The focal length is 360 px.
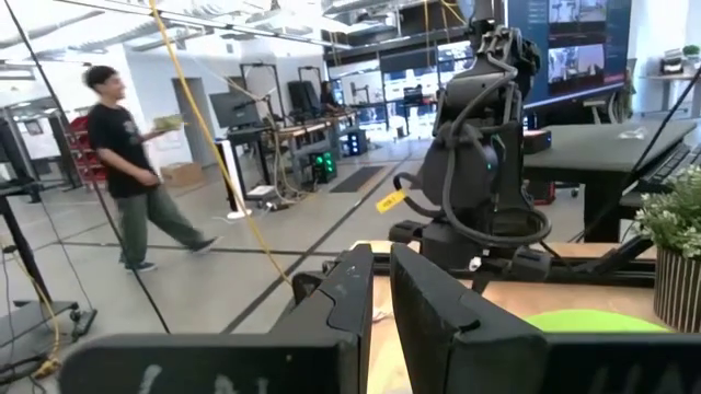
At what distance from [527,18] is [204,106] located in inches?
209.75

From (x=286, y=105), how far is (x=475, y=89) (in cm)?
530.1

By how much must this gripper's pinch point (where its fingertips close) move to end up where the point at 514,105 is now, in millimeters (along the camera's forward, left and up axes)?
(263, -160, 119)

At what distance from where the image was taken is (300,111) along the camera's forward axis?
17.380ft

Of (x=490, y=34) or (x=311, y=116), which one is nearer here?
(x=490, y=34)

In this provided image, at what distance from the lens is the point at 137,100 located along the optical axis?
5547mm

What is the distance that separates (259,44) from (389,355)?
5.964 m

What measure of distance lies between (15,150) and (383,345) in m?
2.558

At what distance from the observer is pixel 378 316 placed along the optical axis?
2.075ft

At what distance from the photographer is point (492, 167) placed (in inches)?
13.09

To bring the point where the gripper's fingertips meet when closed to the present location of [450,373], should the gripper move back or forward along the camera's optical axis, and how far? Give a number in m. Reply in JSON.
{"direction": "back", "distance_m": 0.046}

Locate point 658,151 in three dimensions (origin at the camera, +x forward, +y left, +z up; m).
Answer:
(0.866, -0.754, 0.120)

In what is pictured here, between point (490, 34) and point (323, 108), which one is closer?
point (490, 34)

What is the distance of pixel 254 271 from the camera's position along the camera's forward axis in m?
2.868

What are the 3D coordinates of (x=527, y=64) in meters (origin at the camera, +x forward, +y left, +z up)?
(0.525, -0.259, 0.203)

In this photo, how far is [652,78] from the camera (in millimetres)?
4855

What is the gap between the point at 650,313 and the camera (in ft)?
1.770

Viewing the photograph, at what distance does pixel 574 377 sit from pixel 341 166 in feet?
19.873

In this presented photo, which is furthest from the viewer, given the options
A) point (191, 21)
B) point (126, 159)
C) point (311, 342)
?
point (191, 21)

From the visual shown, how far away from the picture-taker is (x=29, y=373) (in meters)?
1.975

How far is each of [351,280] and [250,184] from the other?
17.832ft

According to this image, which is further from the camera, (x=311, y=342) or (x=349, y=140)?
(x=349, y=140)

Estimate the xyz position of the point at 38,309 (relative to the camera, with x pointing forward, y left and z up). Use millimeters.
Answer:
(2436, 2182, -756)

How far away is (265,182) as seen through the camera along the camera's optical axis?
16.464 feet

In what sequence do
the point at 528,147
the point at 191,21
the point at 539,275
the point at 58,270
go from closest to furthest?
the point at 539,275
the point at 528,147
the point at 58,270
the point at 191,21

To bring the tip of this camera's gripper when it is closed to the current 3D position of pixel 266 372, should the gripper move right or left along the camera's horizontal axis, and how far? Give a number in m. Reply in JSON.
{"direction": "left", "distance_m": 0.019}

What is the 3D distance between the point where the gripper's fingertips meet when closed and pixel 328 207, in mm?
4120
